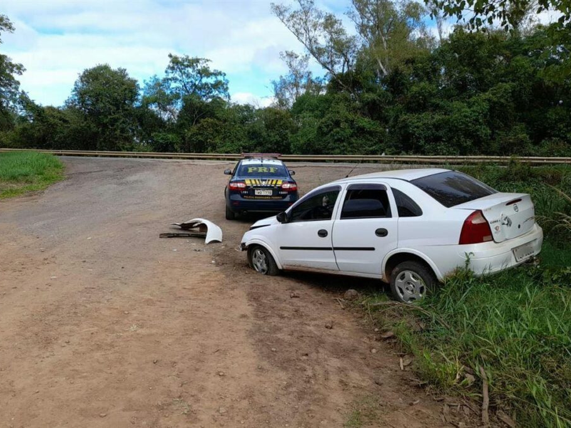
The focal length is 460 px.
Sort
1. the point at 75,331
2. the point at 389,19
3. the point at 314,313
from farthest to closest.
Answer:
the point at 389,19, the point at 314,313, the point at 75,331

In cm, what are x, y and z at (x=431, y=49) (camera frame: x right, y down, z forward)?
(1195, -1348, 3735)

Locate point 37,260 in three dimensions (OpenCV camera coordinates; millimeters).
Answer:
(-4306, 807, 8054)

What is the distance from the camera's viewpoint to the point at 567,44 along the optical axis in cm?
884

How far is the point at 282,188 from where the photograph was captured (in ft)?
37.1

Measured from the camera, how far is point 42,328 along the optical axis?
4.79 metres

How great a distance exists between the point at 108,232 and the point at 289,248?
545 centimetres

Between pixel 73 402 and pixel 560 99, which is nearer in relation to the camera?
pixel 73 402

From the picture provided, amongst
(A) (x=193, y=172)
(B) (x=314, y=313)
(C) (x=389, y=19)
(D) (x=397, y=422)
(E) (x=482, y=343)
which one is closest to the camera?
(D) (x=397, y=422)

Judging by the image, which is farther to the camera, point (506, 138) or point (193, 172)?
point (506, 138)

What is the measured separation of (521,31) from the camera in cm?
3596

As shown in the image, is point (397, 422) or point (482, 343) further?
point (482, 343)

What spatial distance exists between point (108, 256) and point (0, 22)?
3314cm

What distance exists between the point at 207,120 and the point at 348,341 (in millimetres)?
35561

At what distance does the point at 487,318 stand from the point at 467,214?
1174 mm

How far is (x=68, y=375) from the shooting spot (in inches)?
150

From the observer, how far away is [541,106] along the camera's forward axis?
3020 cm

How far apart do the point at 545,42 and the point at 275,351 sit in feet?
26.5

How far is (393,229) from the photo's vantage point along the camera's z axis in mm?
5492

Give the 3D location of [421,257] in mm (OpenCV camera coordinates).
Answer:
(1555, 502, 5222)

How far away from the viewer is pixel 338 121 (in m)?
31.3

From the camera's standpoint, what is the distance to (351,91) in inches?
1420

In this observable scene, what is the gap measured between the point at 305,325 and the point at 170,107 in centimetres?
4089
